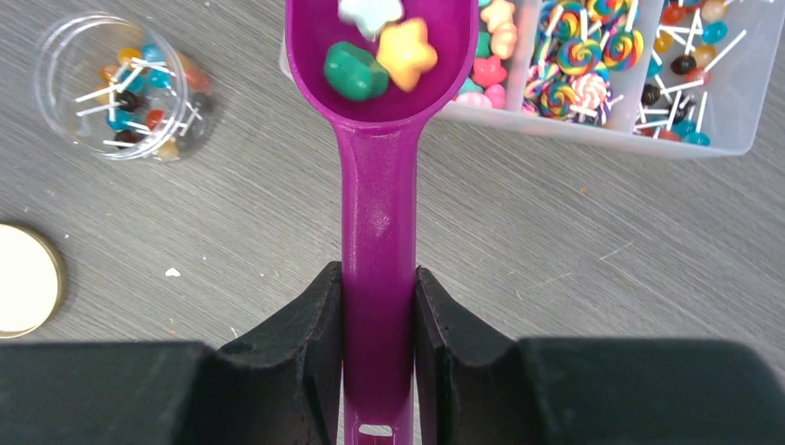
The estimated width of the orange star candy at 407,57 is 0.017 meters.
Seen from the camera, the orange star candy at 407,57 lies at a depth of 0.126 meters.
